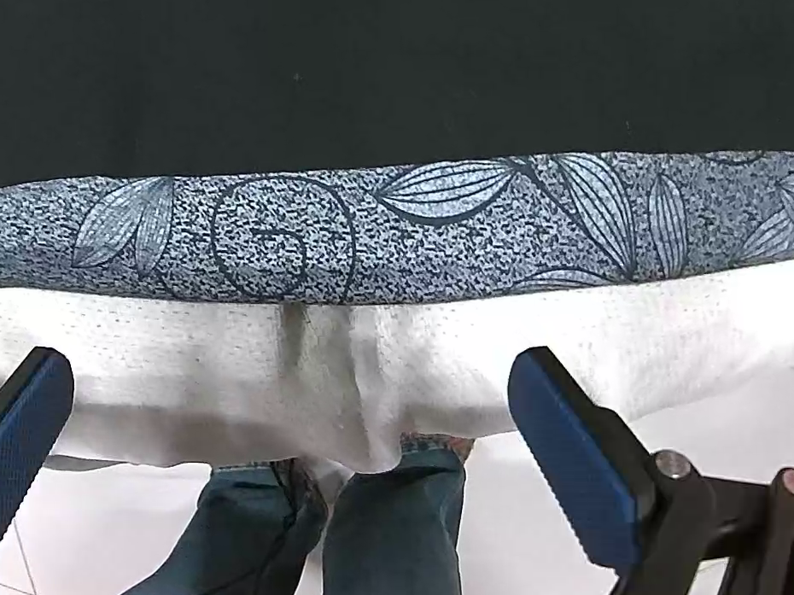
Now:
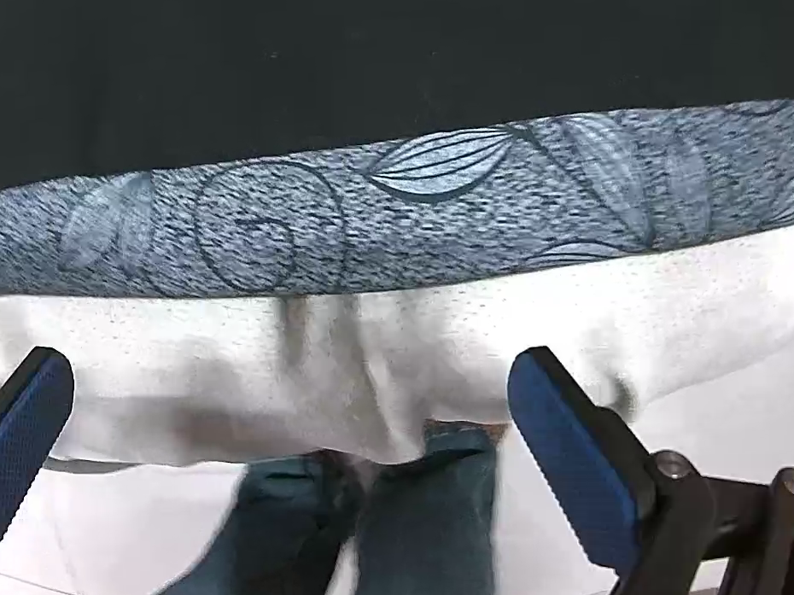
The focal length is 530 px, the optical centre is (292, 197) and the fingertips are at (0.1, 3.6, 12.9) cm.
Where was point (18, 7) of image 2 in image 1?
[44, 5]
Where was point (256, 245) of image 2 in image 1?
[269, 254]
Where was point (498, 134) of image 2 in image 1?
[499, 167]
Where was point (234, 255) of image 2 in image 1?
[247, 263]
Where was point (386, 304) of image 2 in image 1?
[383, 317]
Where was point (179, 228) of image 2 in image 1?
[197, 233]
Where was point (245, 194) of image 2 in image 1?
[263, 205]
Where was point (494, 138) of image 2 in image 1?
[496, 170]
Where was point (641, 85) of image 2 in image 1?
[630, 130]
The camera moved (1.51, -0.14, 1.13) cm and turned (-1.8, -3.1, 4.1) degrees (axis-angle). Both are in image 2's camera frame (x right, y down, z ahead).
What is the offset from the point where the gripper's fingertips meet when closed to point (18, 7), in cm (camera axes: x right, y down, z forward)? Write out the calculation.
In image 1: (44, 5)
Lens distortion: too large to triangulate
Depth: about 20.2 cm
Right of the camera: about -12.2 cm
Down from the camera: about -8.5 cm
From the fingertips = (right, down, depth) - fingertips = (-12.2, -8.5, 20.2) - (0.1, 3.6, 12.9) = (-12.3, -12.1, 7.3) cm
Between the fingers? no
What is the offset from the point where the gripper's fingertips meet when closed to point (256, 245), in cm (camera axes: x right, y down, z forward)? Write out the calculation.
In image 1: (269, 254)
Lens distortion: small
Without the rotation = (269, 254) rotated by (1.8, 3.1, -4.1) degrees = (301, 238)
Shift in x = 301 - 256 = 45 px
Pixels from centre = 301 - 292 = 9 px
Depth = (focal length * move right - pixels from centre * move ahead) / shift = (530 * 1.51 - 9 * 1.13) / 45 = (800.3 - 10.17) / 45 = 790.13 / 45 = 17.6 cm
Right of the camera = (x - centre x) * depth / focal length = (256 - 292) * 17.6 / 530 = -1.2 cm
Down from the camera = (y - centre y) * depth / focal length = (245 - 197) * 17.6 / 530 = 1.6 cm
From the fingertips = (right, down, depth) - fingertips = (-1.2, 1.6, 17.6) - (0.1, 3.6, 12.9) = (-1.3, -2.0, 4.7) cm
Between the fingers? no
